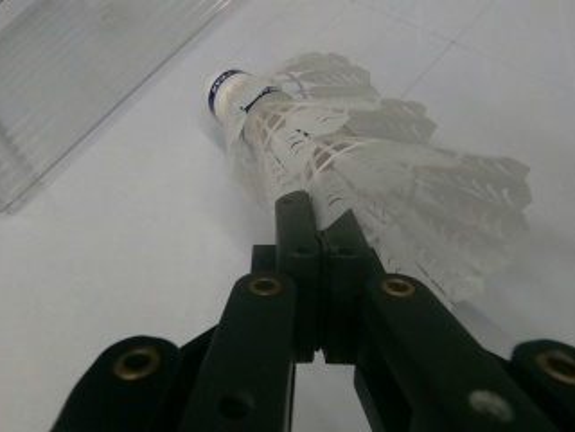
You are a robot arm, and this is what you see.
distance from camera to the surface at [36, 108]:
9.3 inches
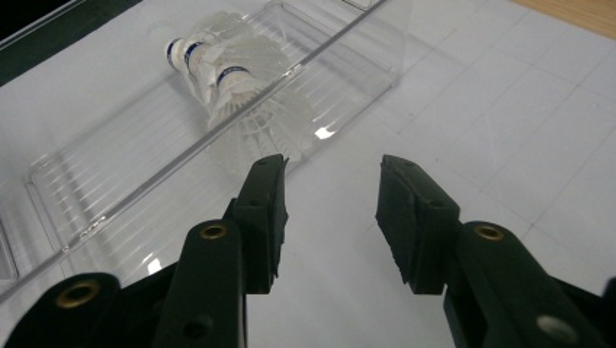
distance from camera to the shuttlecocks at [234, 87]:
6.6 inches
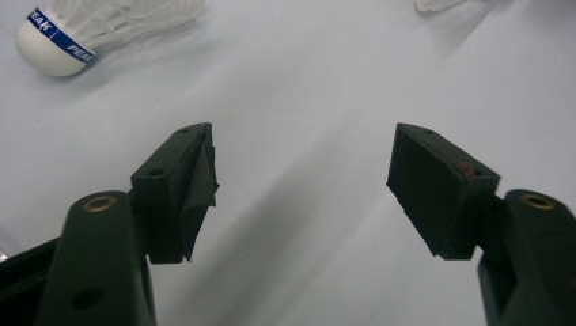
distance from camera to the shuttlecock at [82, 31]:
5.0 inches
